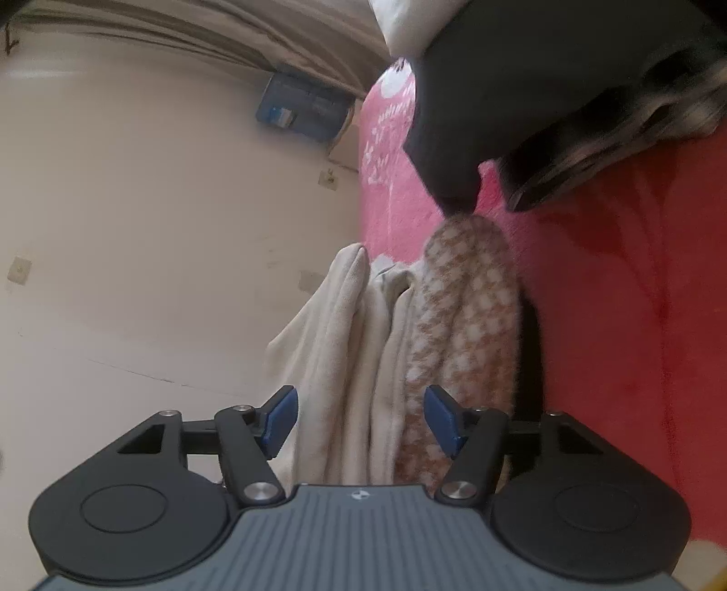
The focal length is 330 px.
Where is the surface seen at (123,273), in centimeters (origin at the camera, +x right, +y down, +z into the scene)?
(-74.1, -12.5, 86.5)

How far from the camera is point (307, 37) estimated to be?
1054mm

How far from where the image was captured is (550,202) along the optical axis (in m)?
0.240

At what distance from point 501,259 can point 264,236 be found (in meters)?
1.068

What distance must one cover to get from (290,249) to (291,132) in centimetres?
58.9

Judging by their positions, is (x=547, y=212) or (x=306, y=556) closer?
(x=306, y=556)

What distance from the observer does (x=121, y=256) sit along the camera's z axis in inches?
34.35

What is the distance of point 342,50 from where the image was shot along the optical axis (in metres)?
1.122

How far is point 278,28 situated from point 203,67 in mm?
402

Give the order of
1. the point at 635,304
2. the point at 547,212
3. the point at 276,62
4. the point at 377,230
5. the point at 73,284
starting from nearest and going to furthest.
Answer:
1. the point at 635,304
2. the point at 547,212
3. the point at 377,230
4. the point at 73,284
5. the point at 276,62

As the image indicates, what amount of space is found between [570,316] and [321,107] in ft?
4.440

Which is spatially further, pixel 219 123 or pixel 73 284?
pixel 219 123

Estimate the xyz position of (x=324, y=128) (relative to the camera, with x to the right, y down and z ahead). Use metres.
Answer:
(-0.158, -0.791, 1.297)

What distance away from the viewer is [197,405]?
2.931 feet

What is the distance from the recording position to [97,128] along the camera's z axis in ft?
2.852

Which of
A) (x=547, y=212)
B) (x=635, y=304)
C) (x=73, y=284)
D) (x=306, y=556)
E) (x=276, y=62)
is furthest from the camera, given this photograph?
(x=276, y=62)

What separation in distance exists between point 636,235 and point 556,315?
0.086 metres

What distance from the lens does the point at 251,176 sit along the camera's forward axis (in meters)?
1.181

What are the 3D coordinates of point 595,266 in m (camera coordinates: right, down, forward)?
(0.166, -0.034, 0.197)

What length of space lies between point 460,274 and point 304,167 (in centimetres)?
128.7

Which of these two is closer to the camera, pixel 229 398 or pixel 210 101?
pixel 229 398

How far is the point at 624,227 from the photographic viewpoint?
6.99 inches

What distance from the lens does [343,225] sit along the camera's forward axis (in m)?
1.326
